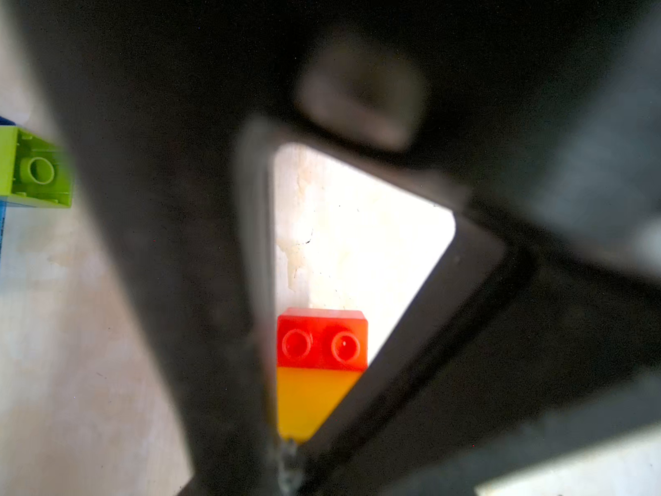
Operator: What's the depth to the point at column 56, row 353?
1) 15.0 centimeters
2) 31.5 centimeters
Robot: 1
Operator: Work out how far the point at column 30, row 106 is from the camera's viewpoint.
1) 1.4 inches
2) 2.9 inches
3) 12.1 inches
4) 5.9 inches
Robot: 4
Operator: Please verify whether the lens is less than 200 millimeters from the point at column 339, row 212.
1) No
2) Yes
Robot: 2
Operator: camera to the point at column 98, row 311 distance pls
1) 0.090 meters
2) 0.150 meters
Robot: 2
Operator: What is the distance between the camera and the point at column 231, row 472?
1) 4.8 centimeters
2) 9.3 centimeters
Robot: 1
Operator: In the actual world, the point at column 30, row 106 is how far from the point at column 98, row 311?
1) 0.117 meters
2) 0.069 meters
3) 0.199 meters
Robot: 1
